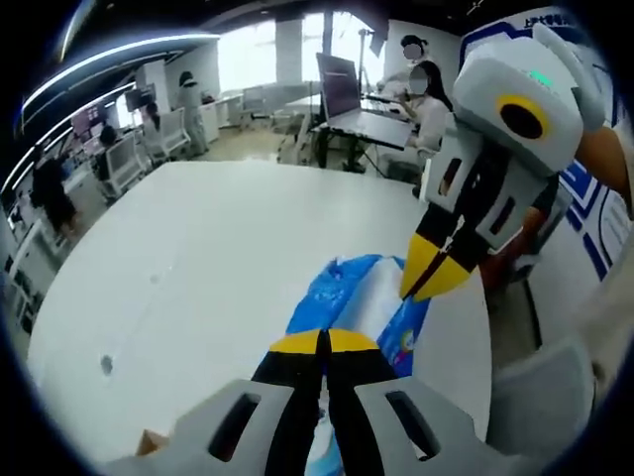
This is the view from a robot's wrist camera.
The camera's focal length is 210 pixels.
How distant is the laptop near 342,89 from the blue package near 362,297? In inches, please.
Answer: 28.6 in.
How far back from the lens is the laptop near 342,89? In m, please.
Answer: 0.605 m.
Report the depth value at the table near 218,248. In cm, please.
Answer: 36.4 cm.
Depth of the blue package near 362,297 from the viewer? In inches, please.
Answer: 5.4 in.
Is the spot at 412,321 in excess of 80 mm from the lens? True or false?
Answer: True.
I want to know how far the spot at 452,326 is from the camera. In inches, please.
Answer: 10.0 in.
